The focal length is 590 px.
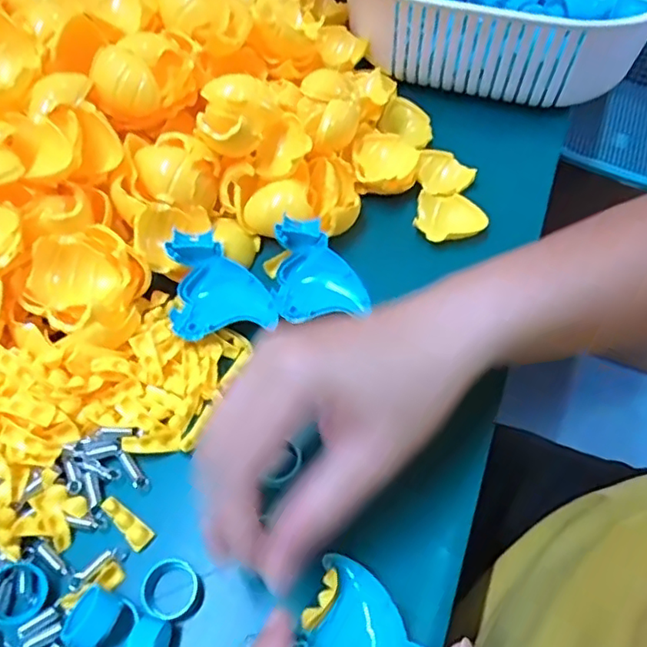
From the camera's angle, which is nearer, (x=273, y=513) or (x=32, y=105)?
(x=273, y=513)

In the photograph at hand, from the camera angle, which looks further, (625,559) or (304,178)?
(304,178)

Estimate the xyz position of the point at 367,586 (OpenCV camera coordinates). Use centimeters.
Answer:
(2.0, 12.2, 27.4)

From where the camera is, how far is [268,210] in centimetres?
37.2

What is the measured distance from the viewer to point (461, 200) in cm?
38.7

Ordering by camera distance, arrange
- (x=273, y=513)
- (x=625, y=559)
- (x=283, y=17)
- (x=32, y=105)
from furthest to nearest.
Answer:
(x=283, y=17)
(x=32, y=105)
(x=625, y=559)
(x=273, y=513)

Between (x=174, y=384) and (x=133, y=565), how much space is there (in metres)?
0.09

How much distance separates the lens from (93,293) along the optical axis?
1.081ft

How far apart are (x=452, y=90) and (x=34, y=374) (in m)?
0.35

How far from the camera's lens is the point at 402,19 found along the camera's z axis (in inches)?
16.00

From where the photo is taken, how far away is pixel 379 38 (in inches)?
17.74

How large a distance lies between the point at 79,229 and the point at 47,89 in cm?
8.1

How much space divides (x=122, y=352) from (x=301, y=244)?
12.2 centimetres

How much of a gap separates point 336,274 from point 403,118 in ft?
0.49

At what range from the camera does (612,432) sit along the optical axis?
0.96 meters

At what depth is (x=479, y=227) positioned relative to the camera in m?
0.38

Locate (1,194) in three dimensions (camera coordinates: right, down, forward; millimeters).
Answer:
(-167, -67, 308)

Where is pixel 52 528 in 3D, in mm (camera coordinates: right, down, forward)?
(-132, 100, 289)

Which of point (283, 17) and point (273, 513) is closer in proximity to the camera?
point (273, 513)

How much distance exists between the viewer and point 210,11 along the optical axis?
37.3 centimetres

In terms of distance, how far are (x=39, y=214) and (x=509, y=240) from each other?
281mm

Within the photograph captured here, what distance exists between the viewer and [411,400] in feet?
0.78

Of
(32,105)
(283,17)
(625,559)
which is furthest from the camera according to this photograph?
(283,17)
